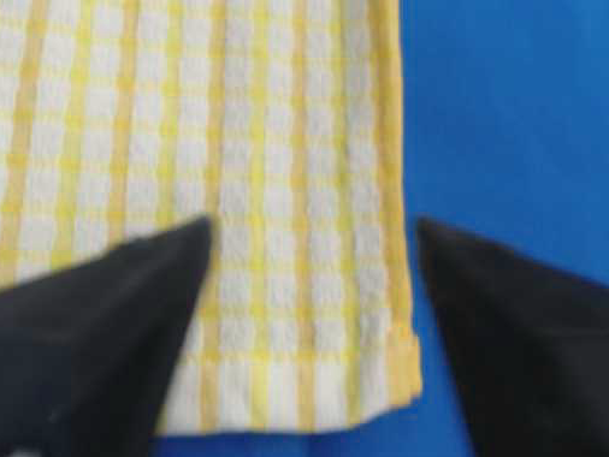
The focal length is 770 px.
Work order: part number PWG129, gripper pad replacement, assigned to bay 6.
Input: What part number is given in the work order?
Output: The part number in the work order is PWG129.
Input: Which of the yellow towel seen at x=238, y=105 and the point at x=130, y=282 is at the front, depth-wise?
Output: The point at x=130, y=282
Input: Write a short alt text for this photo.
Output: A yellow and white checked cloth lies on a blue surface, with dark gripper fingers at both sides.
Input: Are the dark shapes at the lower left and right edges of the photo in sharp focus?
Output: No, the dark shapes at the lower edges are blurry.
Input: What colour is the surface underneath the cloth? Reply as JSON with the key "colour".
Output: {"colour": "blue"}
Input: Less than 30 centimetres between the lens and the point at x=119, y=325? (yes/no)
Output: Yes
